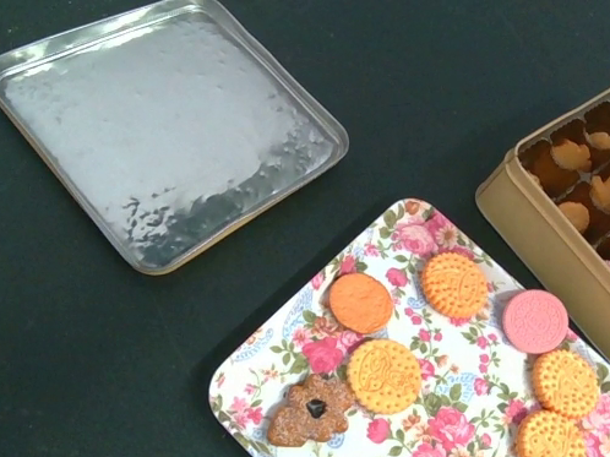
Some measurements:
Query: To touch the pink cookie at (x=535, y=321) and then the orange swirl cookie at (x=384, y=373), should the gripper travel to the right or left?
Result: Left.
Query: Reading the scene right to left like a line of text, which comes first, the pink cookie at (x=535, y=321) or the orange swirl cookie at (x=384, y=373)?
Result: The pink cookie.
